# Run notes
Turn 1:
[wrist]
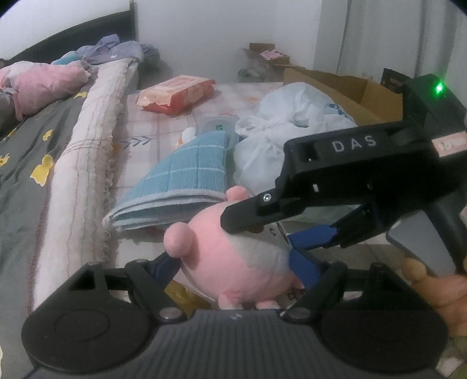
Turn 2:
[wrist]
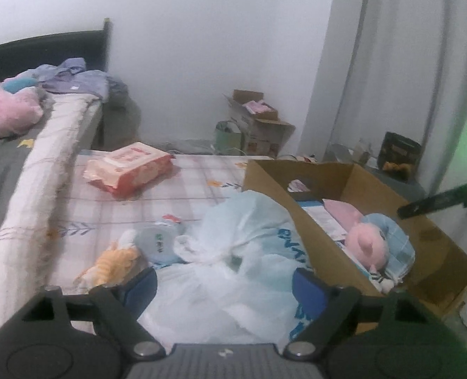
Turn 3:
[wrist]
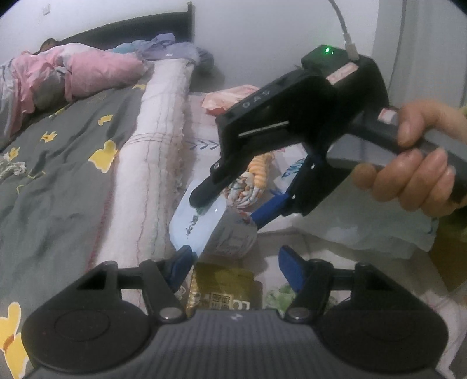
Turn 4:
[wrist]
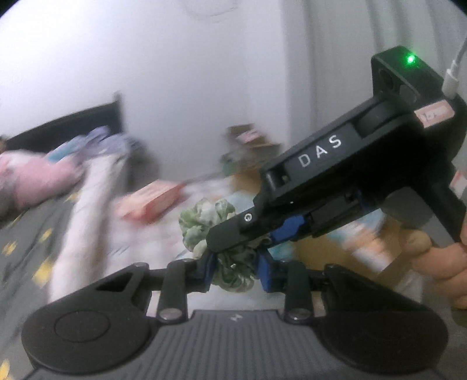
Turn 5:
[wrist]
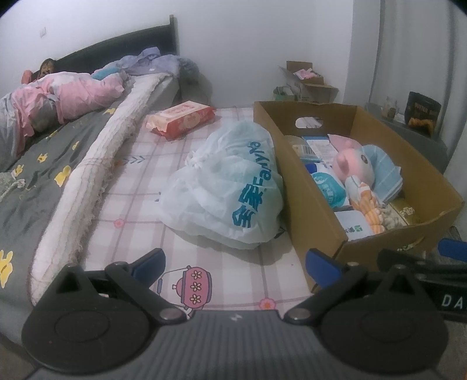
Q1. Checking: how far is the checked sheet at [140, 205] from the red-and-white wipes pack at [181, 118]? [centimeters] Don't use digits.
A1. thirty centimetres

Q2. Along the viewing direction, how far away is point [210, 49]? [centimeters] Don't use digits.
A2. one hundred sixty-two centimetres

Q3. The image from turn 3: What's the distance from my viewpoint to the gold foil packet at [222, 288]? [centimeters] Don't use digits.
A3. seventeen centimetres

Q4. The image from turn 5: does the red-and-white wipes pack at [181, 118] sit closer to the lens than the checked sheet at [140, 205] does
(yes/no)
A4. no

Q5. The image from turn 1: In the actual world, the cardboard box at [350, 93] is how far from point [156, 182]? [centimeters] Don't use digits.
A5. fifty-four centimetres

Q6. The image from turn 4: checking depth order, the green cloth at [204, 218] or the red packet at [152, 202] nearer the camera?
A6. the green cloth

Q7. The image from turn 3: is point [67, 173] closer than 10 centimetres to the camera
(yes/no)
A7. no

